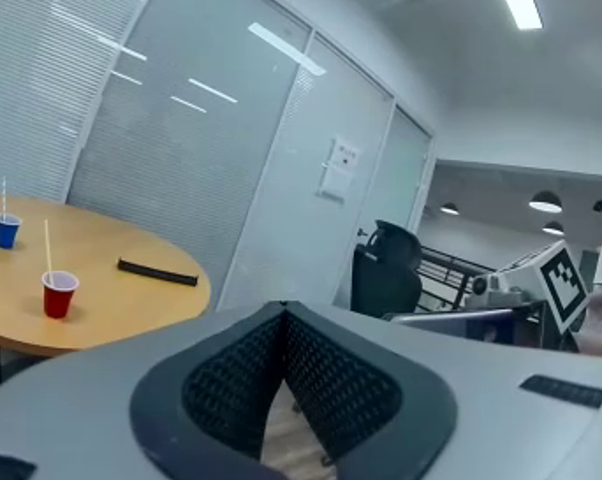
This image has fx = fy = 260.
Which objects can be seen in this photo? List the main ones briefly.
Two cups, straws, black bar, round table, office chair, glass partition, gripper

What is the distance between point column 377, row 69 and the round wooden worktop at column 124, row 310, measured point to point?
approximately 2.50 meters

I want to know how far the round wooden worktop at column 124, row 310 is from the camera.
approximately 0.57 meters

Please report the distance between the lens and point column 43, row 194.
approximately 1.01 meters

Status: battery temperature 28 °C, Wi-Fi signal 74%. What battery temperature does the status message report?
The battery temperature is 28 °C.

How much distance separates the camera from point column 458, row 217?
approximately 5.88 meters

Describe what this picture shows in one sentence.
A tilted view past a dark gripper shows an office with a round wooden table holding two cups with straws and a black bar, beside glass partitions and a black office chair.

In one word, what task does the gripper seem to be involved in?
Grasping

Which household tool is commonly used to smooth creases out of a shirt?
A clothes iron

